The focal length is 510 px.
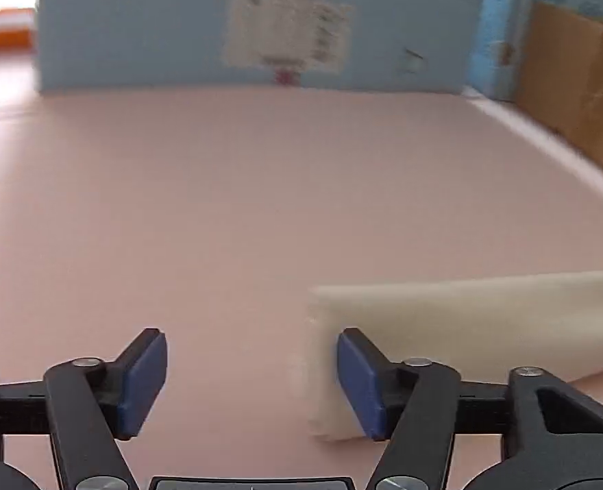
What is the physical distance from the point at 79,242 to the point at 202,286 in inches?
2.71

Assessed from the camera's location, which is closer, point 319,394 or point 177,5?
point 319,394

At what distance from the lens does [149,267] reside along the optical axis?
231 millimetres

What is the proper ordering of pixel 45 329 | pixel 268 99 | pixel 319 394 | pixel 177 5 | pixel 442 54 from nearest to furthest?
1. pixel 319 394
2. pixel 45 329
3. pixel 177 5
4. pixel 268 99
5. pixel 442 54

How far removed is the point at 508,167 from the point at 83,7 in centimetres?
38.8

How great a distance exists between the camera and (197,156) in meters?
0.335

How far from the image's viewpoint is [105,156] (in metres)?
0.318

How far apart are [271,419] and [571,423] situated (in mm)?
112

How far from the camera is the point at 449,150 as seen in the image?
418 mm

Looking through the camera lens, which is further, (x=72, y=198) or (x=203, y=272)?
(x=72, y=198)

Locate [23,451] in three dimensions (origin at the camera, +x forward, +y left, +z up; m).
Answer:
(0.136, 0.087, -0.068)

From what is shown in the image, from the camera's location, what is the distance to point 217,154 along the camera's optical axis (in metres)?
0.342

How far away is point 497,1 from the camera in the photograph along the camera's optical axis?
56.6cm

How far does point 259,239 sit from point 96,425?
19.2 centimetres

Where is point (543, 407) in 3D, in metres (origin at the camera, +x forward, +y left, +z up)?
(0.086, -0.046, -0.031)

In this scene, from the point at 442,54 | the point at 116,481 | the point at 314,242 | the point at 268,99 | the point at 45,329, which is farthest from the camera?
the point at 442,54

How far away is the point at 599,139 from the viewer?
47.5 cm

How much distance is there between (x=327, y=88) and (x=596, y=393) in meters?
0.398

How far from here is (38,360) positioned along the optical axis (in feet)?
0.559

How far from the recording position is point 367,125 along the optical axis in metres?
0.432

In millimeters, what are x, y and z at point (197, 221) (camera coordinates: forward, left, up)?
(269, 56, 13)

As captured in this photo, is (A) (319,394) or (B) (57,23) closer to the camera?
(A) (319,394)

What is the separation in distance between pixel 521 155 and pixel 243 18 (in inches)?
11.34
